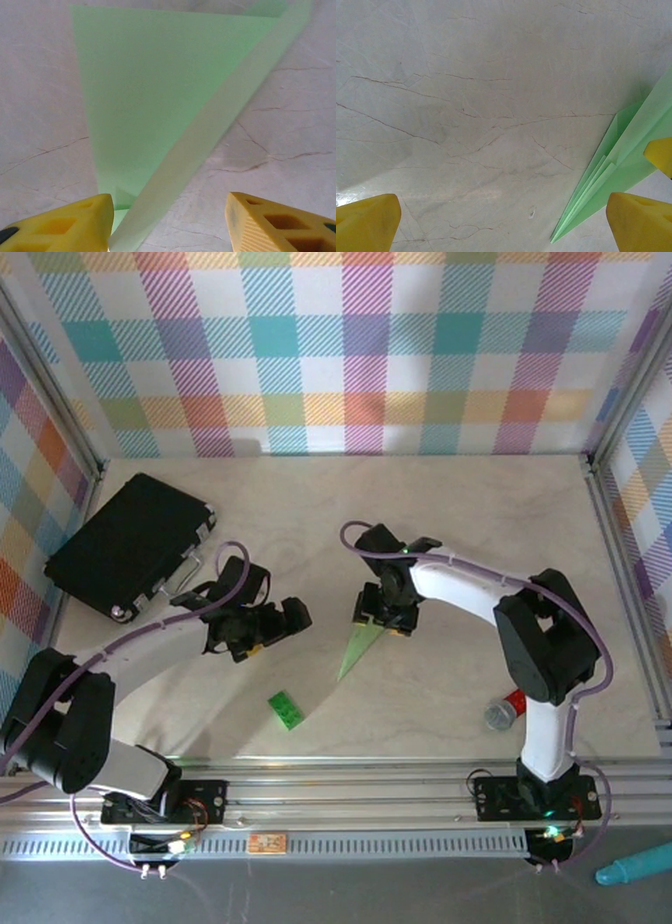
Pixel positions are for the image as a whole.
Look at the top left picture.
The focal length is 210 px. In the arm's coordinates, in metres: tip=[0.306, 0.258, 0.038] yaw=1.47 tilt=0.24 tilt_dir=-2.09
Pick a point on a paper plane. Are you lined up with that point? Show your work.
Paper plane: pixel (157, 94)
Where the gripper would land: (177, 175)
Gap right in the picture ≈ -0.010 m
Gap up in the picture ≈ 0.045 m
Picture right, in the arm's axes = (cos(yaw), sin(yaw)) = (cos(1.47), sin(1.47)) = (0.101, 0.995)
Picture up, in the arm's axes = (-sin(yaw), cos(yaw)) = (-0.995, 0.101)
Move = gap right × picture right + gap up × picture up = -0.010 × (0.101, 0.995) + 0.045 × (-0.995, 0.101) = (-0.046, -0.005) m
Goal = tip + move = (0.306, 0.258) + (-0.046, -0.005) = (0.260, 0.253) m
Distance to move = √((-0.046)² + (-0.005)²) = 0.046 m
Lined up (within 0.02 m)? 0.046 ≥ 0.02, so no
